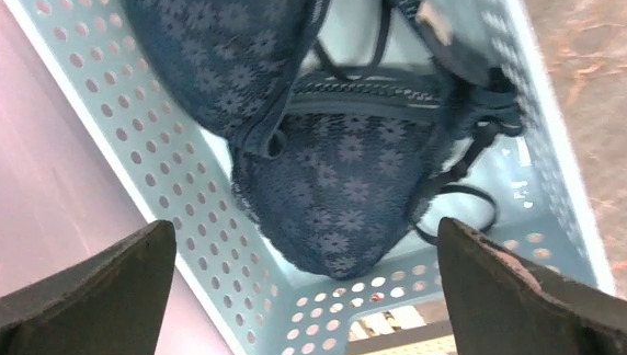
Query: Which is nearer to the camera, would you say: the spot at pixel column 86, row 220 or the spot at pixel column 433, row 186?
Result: The spot at pixel column 86, row 220.
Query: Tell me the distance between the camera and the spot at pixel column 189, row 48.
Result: 0.267m.
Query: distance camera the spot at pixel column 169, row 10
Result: 0.260m.
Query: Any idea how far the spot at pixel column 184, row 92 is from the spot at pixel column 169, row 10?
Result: 0.049m.
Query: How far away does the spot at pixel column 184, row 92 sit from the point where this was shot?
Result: 0.287m.
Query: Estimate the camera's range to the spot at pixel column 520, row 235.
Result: 0.290m.
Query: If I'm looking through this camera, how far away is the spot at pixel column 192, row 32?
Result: 0.261m.
